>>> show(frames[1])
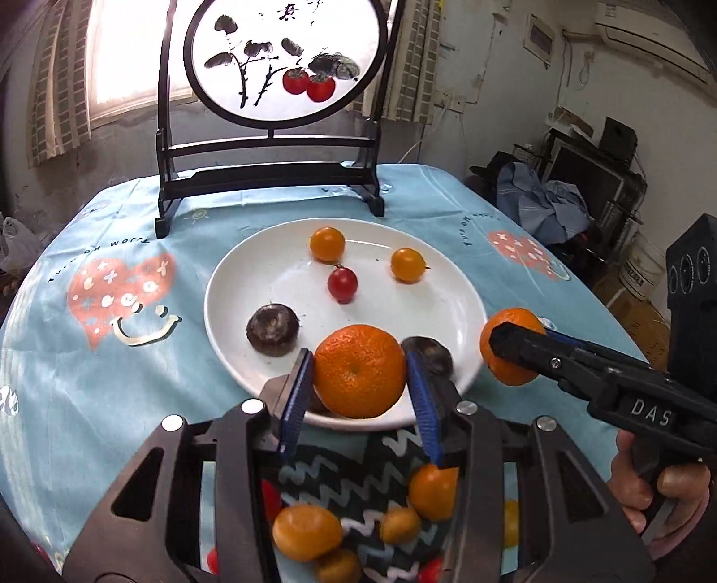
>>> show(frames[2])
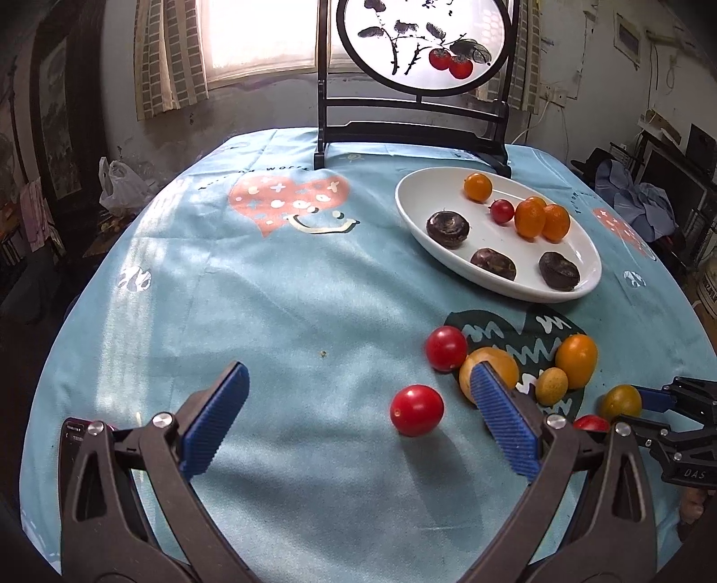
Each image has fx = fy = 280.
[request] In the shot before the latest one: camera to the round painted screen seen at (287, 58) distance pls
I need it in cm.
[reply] 28.7
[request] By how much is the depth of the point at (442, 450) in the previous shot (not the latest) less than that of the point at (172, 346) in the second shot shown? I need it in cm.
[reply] 10.9
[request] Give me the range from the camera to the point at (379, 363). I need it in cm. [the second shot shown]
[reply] 18.1
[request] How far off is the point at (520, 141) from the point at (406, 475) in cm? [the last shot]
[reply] 131.3
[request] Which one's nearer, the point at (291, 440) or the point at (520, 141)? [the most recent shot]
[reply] point at (291, 440)
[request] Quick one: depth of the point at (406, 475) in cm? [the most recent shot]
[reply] 12.7
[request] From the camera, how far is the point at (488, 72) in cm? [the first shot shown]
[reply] 92.1
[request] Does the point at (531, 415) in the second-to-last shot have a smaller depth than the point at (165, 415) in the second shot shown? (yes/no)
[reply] No.
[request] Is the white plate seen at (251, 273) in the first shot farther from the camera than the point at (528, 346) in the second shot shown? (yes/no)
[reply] Yes.
